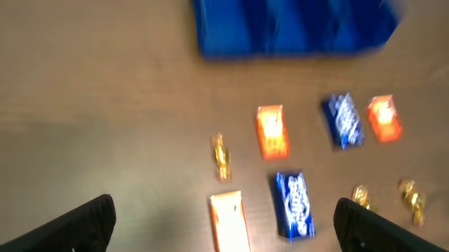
What's the horizontal offset of the blue packet at (292, 204) from the tool tip in this view? In millimetres, please. Use a full sentence.
Answer:
With respect to the gripper tips, the lateral displacement of the blue packet at (292, 204) is 85 mm to the right.
Please estimate the fingertips' distance from the gold candy at (222, 152). In millimetres, please. Use a full sentence.
Answer:
The straight-line distance between the gripper tips and the gold candy at (222, 152) is 208 mm.
How far should the end effector advance along its axis to be level with the blue packet at (292, 204)? In millimetres, please. Use a full sentence.
Answer:
Looking down the gripper's axis, the fingertips are behind the blue packet at (292, 204) by 141 mm.
